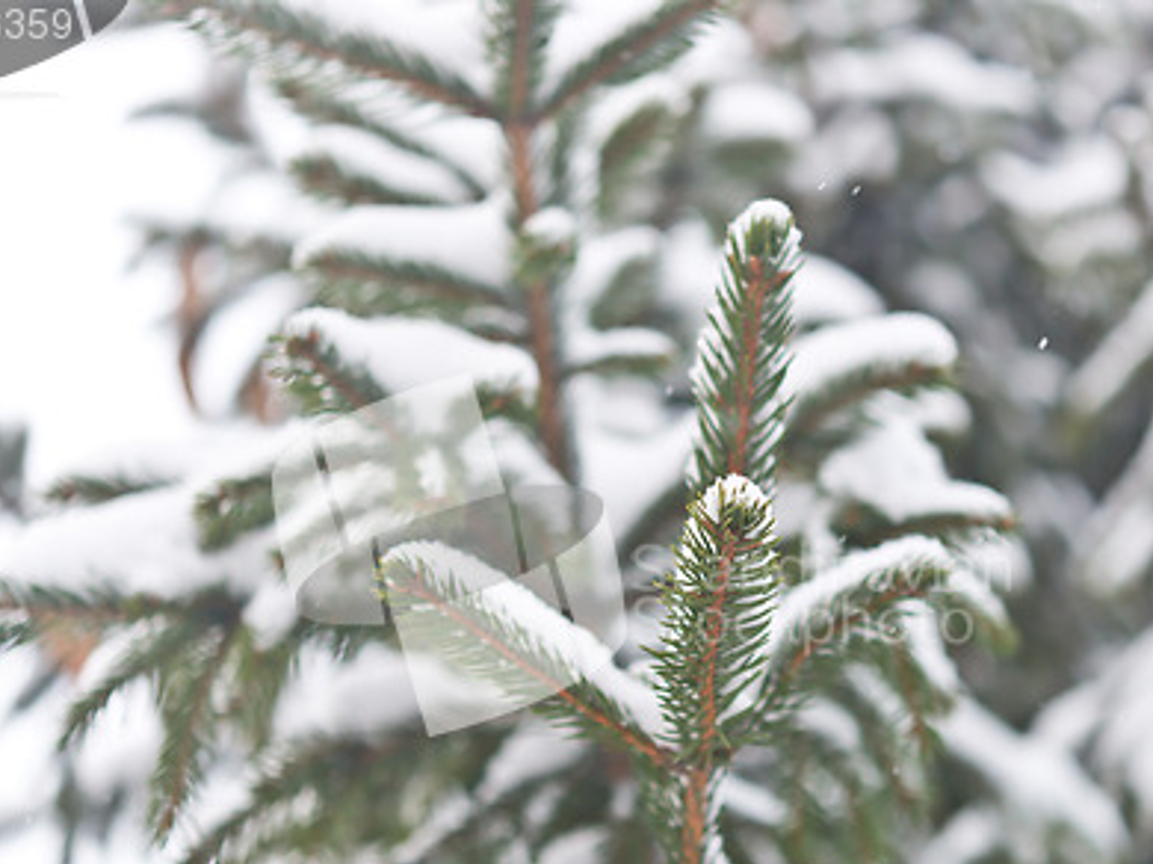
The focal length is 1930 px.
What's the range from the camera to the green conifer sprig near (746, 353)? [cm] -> 73.4 centimetres
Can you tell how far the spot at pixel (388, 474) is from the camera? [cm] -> 91.2 centimetres
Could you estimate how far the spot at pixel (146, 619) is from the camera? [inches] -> 37.6 inches
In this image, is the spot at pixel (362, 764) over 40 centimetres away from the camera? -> Yes
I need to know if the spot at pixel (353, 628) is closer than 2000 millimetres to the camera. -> Yes
